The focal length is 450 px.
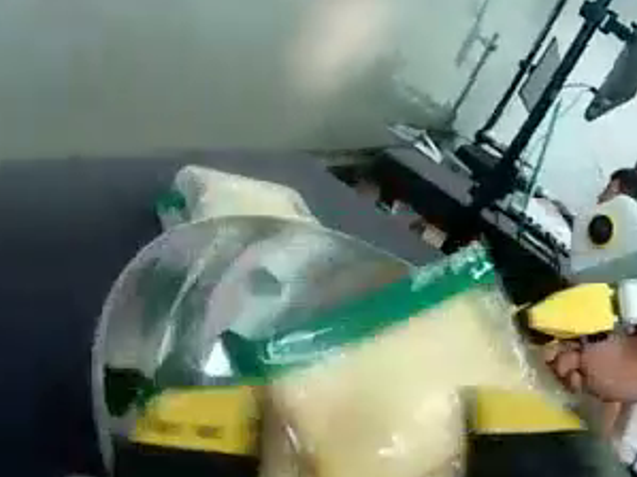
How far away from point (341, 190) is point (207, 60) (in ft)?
1.35

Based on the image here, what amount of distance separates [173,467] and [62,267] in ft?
0.97

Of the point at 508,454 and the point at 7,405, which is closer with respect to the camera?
the point at 508,454

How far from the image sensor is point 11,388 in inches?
8.04

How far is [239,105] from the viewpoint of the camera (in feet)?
2.12

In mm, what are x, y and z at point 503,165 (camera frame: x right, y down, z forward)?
(469, -183, 1062)

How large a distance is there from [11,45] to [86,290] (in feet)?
0.71

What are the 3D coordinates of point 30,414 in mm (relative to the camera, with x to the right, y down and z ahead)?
(-161, 100, 199)

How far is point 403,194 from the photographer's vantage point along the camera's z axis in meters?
1.42

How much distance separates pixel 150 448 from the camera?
78mm

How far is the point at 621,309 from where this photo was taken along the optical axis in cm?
21.1

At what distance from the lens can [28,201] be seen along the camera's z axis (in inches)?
13.75

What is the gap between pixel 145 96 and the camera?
471mm

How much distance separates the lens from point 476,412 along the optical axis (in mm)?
95

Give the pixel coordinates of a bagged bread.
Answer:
[384, 397]

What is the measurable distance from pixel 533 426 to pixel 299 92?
753mm

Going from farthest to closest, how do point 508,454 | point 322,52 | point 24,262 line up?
point 322,52
point 24,262
point 508,454

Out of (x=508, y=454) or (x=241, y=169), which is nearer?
(x=508, y=454)
